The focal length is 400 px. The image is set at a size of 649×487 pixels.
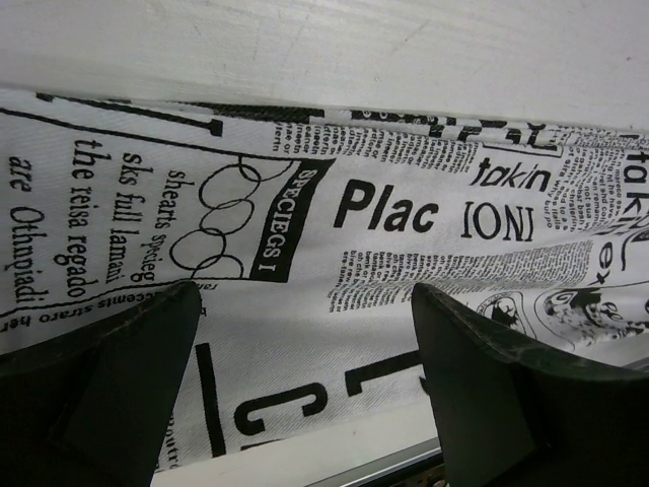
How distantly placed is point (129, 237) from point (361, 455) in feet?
0.791

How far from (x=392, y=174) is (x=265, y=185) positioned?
54mm

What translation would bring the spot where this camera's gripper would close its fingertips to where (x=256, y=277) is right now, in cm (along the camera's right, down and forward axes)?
(-1.9, -0.5, 0.9)

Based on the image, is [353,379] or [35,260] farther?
[353,379]

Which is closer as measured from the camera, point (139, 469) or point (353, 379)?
point (139, 469)

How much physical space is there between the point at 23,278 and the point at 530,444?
0.444ft

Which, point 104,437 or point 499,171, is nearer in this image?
point 104,437

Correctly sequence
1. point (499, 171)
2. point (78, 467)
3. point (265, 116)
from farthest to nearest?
point (499, 171) > point (265, 116) > point (78, 467)

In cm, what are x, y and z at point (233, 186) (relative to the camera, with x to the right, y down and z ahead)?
(-2.8, -2.0, 13.2)

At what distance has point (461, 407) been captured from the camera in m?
0.098

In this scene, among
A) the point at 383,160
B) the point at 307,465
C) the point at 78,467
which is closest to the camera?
the point at 78,467

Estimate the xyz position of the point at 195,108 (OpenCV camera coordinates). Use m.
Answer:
(-0.036, -0.042, 0.118)

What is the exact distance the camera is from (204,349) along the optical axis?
0.162m

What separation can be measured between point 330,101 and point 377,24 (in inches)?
1.15

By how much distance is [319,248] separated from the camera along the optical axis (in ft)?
0.535

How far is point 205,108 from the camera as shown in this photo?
0.120m

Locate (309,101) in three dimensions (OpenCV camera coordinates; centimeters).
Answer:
(-0.2, -5.0, 13.6)

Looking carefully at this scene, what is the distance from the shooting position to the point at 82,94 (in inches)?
4.22

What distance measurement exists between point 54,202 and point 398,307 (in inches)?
6.13

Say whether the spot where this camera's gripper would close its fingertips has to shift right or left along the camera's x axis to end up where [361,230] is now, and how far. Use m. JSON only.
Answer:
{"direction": "right", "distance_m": 0.024}

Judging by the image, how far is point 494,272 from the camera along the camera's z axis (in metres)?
0.224

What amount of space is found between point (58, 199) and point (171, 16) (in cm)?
5.9

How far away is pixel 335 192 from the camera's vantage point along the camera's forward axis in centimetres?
15.2

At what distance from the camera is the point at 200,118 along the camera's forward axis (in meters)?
0.118

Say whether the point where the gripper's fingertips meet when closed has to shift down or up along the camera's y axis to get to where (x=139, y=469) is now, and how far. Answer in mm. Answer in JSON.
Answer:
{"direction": "down", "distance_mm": 42}

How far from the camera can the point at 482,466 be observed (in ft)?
0.281

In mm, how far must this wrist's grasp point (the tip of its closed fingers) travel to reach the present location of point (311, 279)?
22
